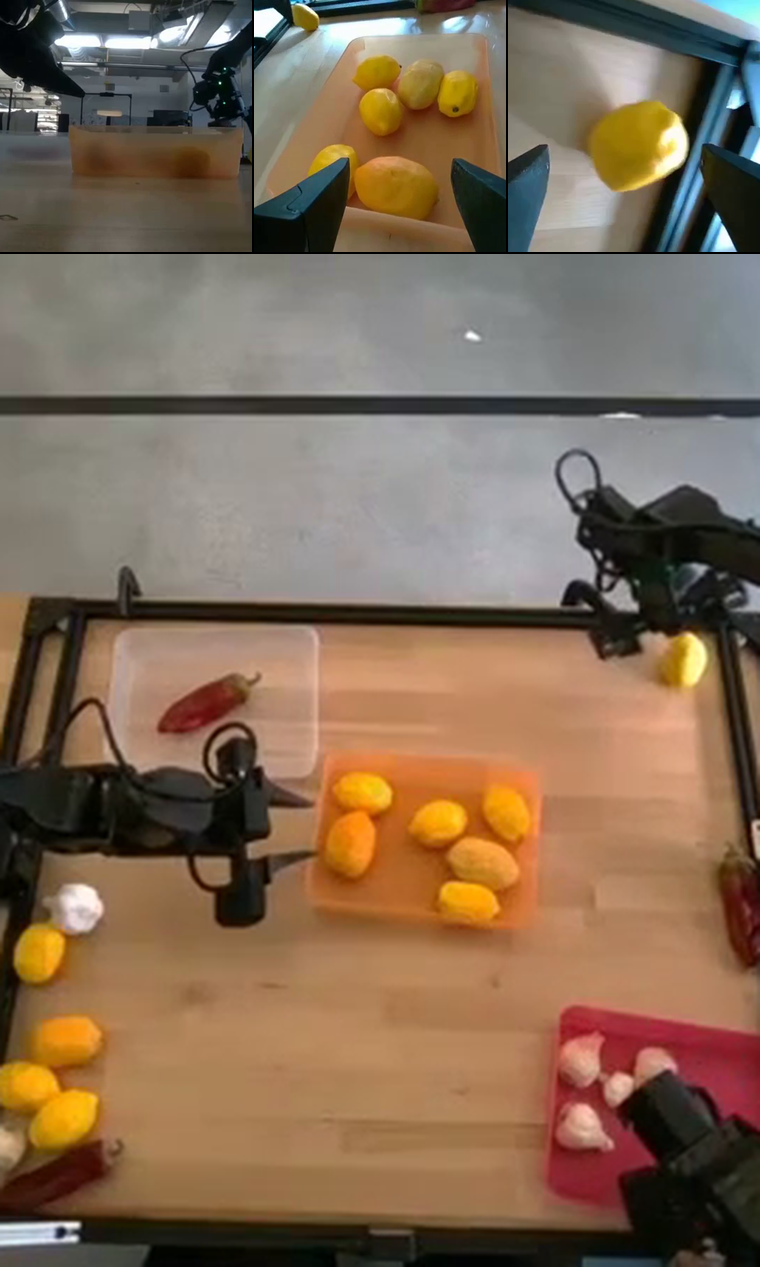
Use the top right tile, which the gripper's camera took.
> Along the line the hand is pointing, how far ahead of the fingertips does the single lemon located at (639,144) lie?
1.9 centimetres
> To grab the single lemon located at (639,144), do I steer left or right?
right
